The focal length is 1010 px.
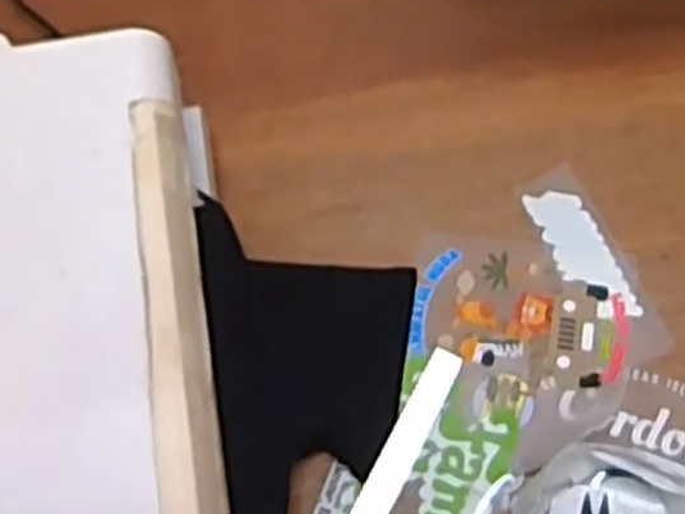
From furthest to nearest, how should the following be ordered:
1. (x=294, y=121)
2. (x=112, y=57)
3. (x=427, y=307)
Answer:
(x=294, y=121)
(x=427, y=307)
(x=112, y=57)

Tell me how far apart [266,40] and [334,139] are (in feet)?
0.458

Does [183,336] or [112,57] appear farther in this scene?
[112,57]

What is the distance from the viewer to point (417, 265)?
900mm

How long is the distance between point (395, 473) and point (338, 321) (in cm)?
13.3

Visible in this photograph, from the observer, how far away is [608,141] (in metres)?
0.942

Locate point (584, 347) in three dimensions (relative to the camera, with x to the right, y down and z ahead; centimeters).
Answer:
(20.9, 7.8, 85.1)

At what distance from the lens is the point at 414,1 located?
40.40 inches

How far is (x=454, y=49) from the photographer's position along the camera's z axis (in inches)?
39.24

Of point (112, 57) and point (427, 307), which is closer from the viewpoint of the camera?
point (112, 57)

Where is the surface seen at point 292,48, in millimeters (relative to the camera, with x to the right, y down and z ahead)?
(-46, -205, 1018)

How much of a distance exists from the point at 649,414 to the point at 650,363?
44mm

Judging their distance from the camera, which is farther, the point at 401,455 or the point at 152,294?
the point at 401,455

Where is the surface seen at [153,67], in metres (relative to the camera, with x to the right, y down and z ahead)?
(-0.143, -0.145, 0.809)

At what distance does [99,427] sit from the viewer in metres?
0.703

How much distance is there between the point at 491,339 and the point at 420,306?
0.069 m

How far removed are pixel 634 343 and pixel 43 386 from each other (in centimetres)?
47.2

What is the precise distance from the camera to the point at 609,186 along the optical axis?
924mm

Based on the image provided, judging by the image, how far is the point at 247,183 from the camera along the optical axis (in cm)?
94.2

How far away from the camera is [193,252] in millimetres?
759

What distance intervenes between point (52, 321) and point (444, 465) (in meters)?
0.325

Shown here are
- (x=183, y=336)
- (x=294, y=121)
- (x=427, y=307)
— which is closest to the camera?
(x=183, y=336)

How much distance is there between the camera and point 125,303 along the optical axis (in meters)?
0.729
